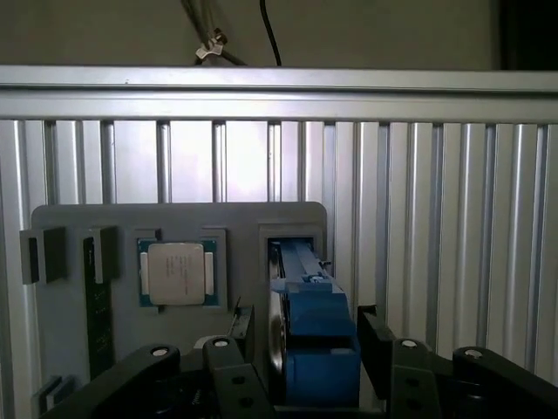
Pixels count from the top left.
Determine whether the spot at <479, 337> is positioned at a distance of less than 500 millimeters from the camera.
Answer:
yes
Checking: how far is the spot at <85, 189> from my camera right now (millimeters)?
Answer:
242 millimeters
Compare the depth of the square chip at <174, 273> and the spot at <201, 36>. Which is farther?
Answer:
the spot at <201, 36>
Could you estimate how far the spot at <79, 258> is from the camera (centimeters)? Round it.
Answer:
21 centimeters
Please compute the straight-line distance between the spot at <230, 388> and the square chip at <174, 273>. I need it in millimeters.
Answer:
161 millimeters
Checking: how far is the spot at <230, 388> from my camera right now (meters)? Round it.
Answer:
0.08 meters
